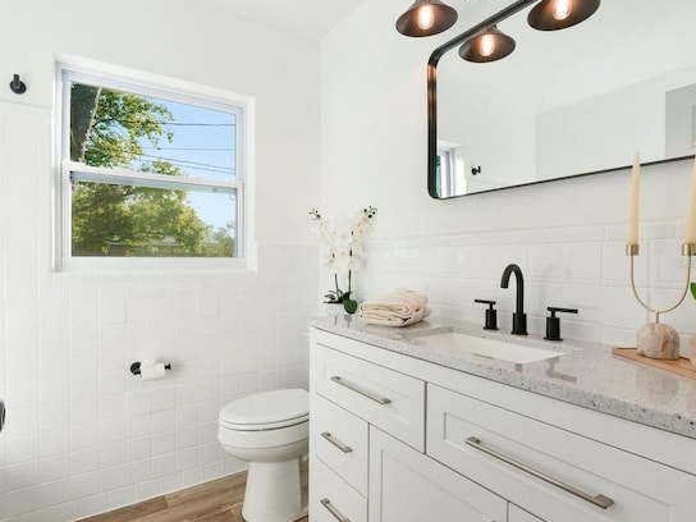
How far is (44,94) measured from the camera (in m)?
1.67

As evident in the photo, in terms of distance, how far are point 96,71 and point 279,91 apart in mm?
951

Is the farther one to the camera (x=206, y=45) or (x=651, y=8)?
(x=206, y=45)

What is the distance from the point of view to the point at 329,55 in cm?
244

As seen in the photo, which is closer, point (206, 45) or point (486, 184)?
point (486, 184)

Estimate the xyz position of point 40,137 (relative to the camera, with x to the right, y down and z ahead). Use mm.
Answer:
(-1343, -537, 1664)

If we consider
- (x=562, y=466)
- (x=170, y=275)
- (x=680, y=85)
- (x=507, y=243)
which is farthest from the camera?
(x=170, y=275)

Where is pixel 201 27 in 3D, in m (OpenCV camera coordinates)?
(-0.79, -1.25, 2.09)

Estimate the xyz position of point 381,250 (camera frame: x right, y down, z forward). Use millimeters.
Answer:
(168, -54, 2034)

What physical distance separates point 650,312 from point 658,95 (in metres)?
0.59

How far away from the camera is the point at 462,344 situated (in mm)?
1429

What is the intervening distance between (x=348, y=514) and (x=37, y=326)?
150cm

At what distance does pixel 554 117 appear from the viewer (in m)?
1.35

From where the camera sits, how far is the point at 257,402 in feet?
6.19

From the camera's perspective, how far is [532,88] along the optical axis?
55.9 inches

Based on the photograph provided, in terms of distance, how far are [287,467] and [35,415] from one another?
112 centimetres

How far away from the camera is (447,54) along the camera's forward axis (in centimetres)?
169

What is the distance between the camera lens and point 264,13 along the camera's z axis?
2.19 metres

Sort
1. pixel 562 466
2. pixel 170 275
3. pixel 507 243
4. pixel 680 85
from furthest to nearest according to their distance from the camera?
pixel 170 275, pixel 507 243, pixel 680 85, pixel 562 466

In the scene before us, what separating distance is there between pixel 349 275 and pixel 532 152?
3.51ft

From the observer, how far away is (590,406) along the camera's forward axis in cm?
74

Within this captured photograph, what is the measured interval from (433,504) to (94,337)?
1.61 m

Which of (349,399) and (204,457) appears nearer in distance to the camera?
(349,399)
